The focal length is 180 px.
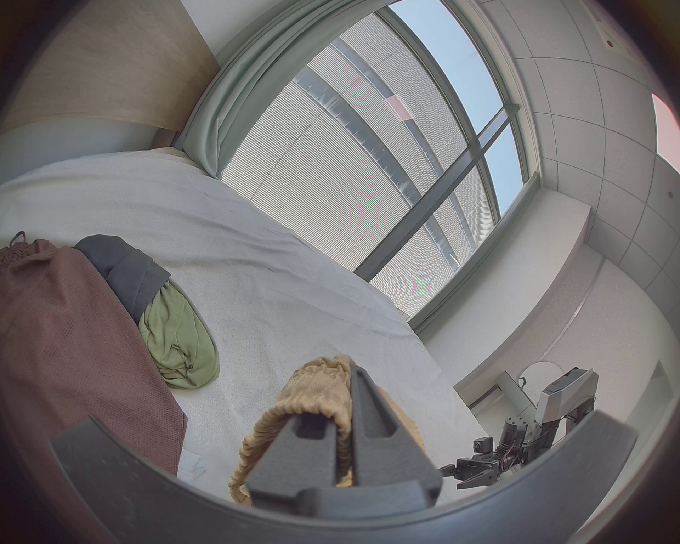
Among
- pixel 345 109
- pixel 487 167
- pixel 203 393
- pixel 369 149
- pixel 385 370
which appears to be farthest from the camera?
pixel 487 167

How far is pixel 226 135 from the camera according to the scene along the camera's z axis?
2.290 feet

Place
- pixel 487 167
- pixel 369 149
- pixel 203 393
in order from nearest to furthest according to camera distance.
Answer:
pixel 203 393 < pixel 369 149 < pixel 487 167

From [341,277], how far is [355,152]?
0.827 meters

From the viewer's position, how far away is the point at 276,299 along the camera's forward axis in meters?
0.452

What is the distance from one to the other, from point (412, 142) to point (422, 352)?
150.2cm

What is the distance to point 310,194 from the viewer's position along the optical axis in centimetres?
113.8

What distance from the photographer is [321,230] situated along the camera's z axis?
1.315 metres

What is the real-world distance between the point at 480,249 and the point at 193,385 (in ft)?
7.970

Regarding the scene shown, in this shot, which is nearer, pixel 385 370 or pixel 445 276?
pixel 385 370

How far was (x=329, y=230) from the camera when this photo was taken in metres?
1.334

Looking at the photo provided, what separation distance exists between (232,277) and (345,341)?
1.179 ft

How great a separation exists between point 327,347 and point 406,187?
1391 millimetres

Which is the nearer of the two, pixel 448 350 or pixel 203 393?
pixel 203 393

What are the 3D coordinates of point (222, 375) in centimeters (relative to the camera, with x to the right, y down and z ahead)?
(-16.7, 14.6, 21.2)

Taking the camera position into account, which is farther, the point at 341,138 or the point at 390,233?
the point at 390,233

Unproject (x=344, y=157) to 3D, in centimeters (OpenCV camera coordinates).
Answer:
(3.2, -74.9, 107.3)

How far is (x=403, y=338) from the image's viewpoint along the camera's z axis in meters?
0.998

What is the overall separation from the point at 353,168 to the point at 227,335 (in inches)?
48.03

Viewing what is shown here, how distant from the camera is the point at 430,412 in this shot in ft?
1.634

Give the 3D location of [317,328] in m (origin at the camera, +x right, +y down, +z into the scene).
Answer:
(-0.060, 0.151, 0.486)

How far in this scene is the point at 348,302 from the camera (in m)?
0.825

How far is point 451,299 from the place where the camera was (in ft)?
6.305
